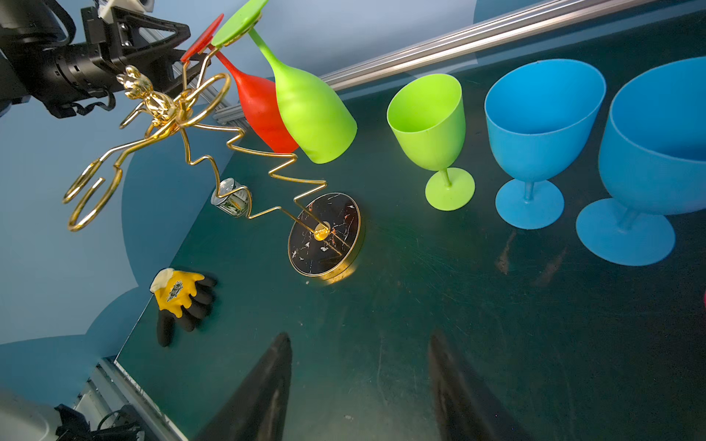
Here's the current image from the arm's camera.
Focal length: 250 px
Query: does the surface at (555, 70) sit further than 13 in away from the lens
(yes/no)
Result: No.
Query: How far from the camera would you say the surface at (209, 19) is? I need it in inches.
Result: 23.6 in.
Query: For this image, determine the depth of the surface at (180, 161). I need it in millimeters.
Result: 759 mm.
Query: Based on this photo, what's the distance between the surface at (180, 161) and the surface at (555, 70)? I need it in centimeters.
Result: 89.4 cm.
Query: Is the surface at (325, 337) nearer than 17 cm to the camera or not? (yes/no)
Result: No.
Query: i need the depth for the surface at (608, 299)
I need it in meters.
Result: 0.247 m.
